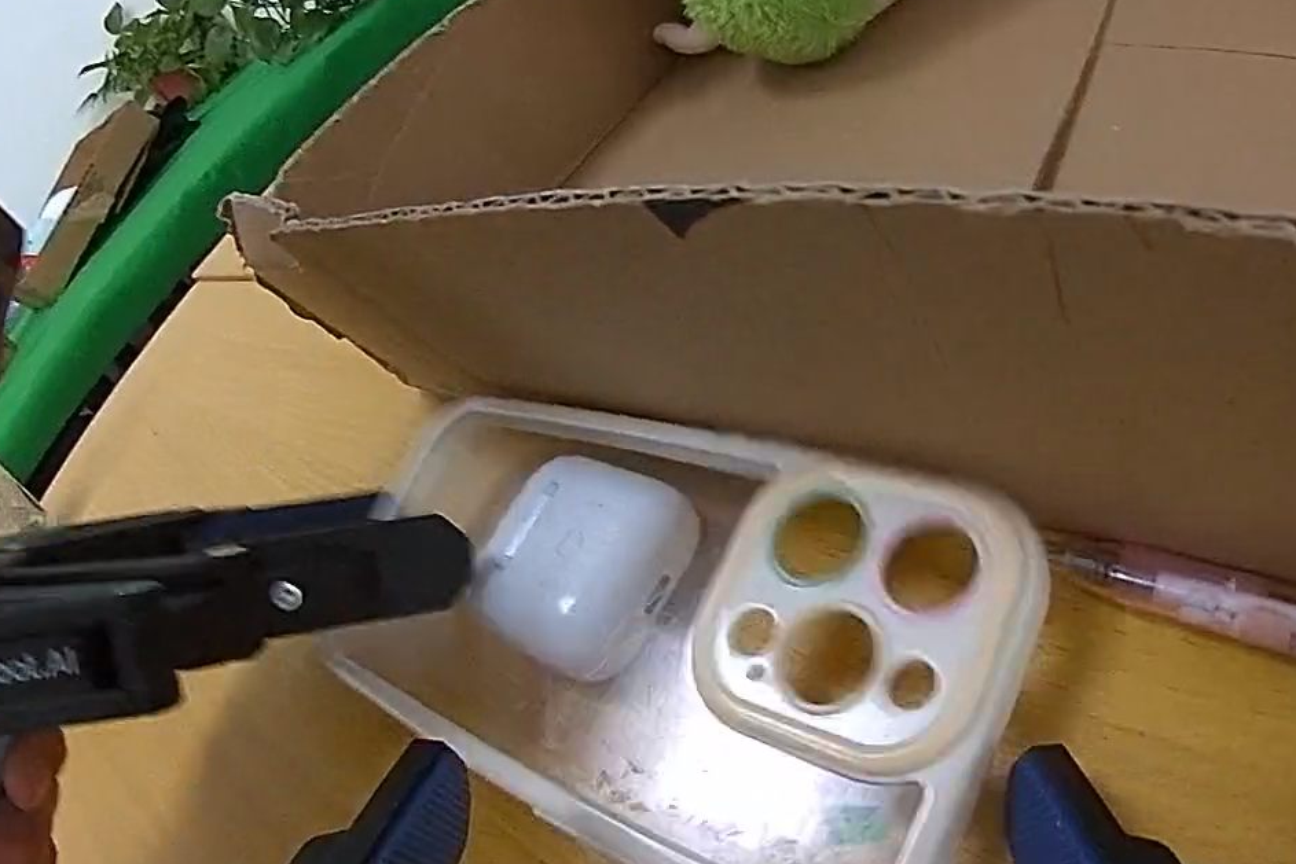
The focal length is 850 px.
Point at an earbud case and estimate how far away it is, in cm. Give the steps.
Pixel: (594, 581)
Endpoints: (527, 654), (638, 472)
Apparent size = sqrt((638 - 527)^2 + (654 - 472)^2) = 213 px
True size: about 4.2 cm
Distance from the camera = focal length * true size / apparent size = 850 * 4.2 / 213 = 16.8 cm
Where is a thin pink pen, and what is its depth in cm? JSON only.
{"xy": [1267, 616], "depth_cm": 11.0}
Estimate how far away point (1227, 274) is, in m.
0.064
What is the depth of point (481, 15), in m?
0.235
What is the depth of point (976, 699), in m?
0.116
